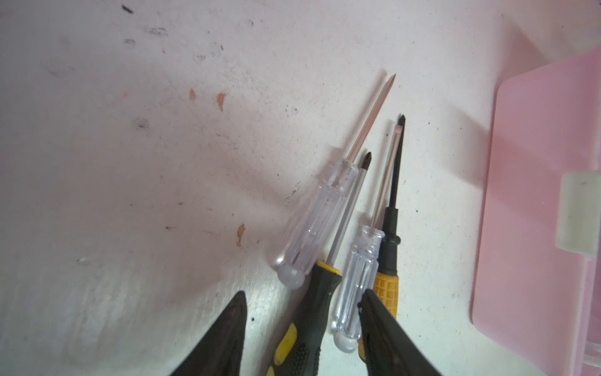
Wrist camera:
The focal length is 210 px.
Looking at the image, how far left or right of the fingertips is the screwdriver @ (307, 240) in cm? Answer in a sentence.

Compared with the fingertips, the screwdriver @ (307, 240) sits off to the side by 0.5 cm to the right.

How far ahead, along the approach direction, is the screwdriver @ (307, 240) from the gripper fingers in cm? Answer in a sentence.

Along where the gripper points, the separation between its tips and the screwdriver @ (307, 240) is 3.8 cm.

Vertically, in the tool's frame, how far is it from the tool tip's line to the screwdriver @ (307, 240) in cm? Answer in a sentence.

In tool coordinates, the vertical delta from the gripper's pointing axis to the screwdriver @ (307, 240) is 0.2 cm up.

